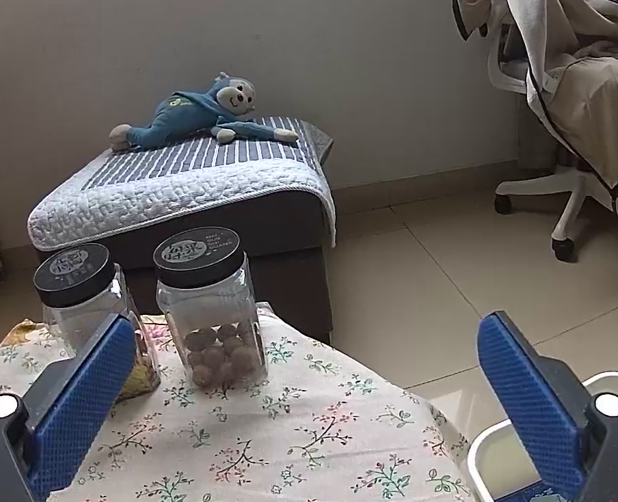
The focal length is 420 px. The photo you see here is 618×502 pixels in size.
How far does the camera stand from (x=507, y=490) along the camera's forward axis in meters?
0.42

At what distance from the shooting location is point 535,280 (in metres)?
0.95

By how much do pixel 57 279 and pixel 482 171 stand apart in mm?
1398

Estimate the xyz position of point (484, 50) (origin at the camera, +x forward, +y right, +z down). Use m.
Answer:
(1.221, 0.598, -0.663)

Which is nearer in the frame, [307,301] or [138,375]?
[138,375]

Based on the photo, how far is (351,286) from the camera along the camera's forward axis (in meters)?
1.05

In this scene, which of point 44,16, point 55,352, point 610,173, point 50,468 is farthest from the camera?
point 44,16

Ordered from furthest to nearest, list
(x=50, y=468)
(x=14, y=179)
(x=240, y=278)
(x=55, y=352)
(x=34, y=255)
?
(x=34, y=255) > (x=14, y=179) > (x=55, y=352) > (x=240, y=278) > (x=50, y=468)

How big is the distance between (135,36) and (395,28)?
79.0 centimetres

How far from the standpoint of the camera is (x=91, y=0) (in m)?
0.96

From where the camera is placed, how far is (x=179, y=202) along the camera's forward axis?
26.47 inches

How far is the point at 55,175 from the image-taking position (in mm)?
1181

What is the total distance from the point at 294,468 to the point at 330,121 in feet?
3.58

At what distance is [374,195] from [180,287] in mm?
1075

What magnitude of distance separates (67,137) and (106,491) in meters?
1.14

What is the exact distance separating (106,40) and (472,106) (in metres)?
1.21

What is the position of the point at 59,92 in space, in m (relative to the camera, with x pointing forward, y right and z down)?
(1.065, -0.770, -0.463)

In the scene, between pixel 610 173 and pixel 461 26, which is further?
pixel 461 26

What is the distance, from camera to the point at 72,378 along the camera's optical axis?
0.09 m

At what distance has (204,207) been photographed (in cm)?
66.5

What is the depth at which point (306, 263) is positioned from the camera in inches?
29.45

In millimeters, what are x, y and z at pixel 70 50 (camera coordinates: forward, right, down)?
(1013, -721, -579)

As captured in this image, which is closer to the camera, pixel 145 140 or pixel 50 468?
pixel 50 468
